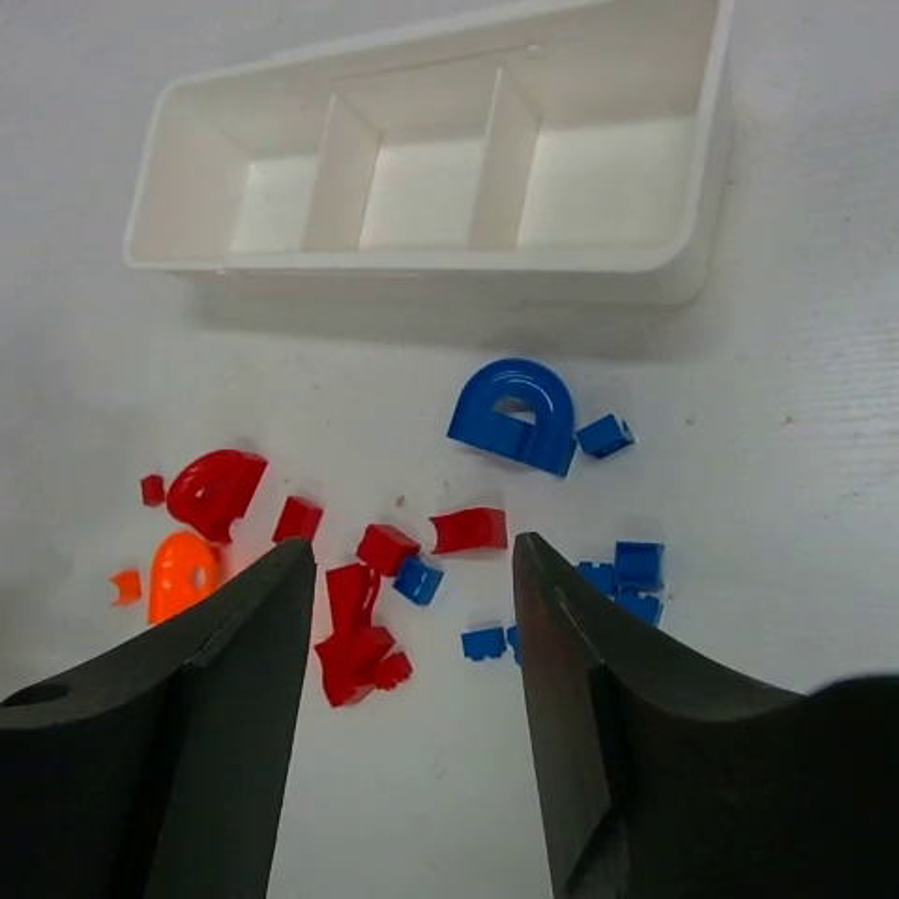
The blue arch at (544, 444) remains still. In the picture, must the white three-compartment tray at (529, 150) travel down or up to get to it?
down
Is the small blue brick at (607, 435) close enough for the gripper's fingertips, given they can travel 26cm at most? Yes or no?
yes
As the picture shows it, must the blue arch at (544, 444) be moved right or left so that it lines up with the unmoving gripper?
left
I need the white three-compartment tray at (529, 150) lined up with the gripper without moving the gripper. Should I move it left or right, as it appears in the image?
left
